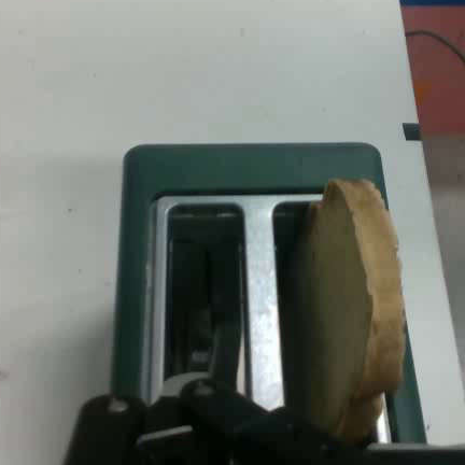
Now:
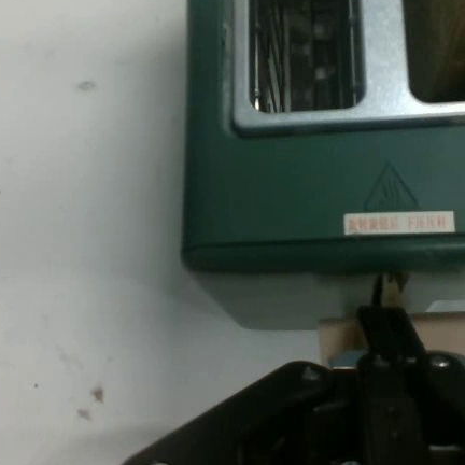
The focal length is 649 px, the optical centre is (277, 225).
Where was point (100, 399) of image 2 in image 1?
out of view
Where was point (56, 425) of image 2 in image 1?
out of view
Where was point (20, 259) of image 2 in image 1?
out of view
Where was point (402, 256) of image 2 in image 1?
out of view
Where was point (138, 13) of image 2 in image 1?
[54, 304]
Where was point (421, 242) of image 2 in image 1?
out of view
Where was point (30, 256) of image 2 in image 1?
out of view
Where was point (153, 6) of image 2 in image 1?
[69, 298]
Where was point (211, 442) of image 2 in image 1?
on the gripper
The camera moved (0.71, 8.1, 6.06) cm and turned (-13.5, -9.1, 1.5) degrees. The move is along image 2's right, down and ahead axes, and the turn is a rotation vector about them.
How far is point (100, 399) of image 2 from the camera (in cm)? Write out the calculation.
Same point in image 1: out of view, so can't triangulate
Depth by eye ≈ 34.3 cm
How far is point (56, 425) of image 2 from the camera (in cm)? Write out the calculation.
Same point in image 1: out of view, so can't triangulate
Depth by eye ≈ 34.1 cm
